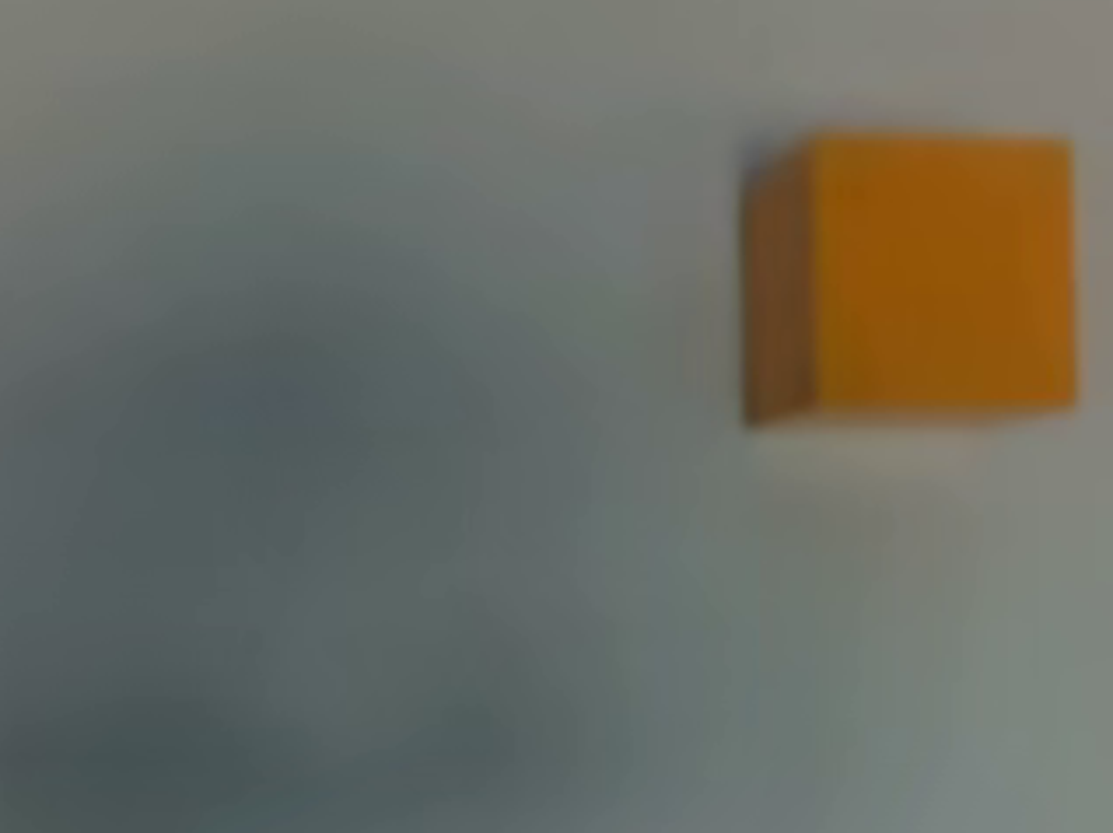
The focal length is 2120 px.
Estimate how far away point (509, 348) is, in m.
0.33
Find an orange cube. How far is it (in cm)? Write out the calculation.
Position in the image: (908, 260)
Edges: (747, 279), (1073, 273)
Size in pixels = sqrt((1073 - 747)**2 + (279 - 273)**2) = 326 px
True size ~ 5.0 cm
Distance from the camera = focal length * true size / size in pixels = 2120 * 5.0 / 326 = 32.5 cm
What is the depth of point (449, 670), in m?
0.32
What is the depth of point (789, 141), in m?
0.34
